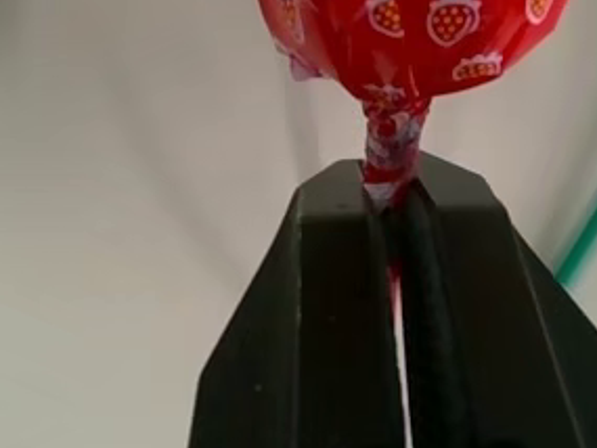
Question: Distance from point (218, 426) to point (311, 225)? Answer in mm. Tell me briefly.
Answer: Around 22 mm.

Question: camera to point (218, 426) distance pls
Answer in mm. Tell me briefly.
Answer: 66 mm or so.

Question: checking depth order, point (233, 340) or point (32, 76) nearer the camera? Answer in a sentence.
Answer: The nearer one is point (233, 340).

Question: Is it more than 200 mm from the camera to point (535, 11)?
Answer: no

Question: Checking: how far is point (311, 225) from my camera right now? Answer in mm. Tell me briefly.
Answer: Somewhere near 80 mm.

Question: What's the range from the camera to point (156, 191)? Answer in mm. Answer in a sentence.
Answer: Point (156, 191) sits about 142 mm away.

Question: Give me the depth of point (489, 281). Answer in mm. Tell me briefly.
Answer: Around 74 mm.

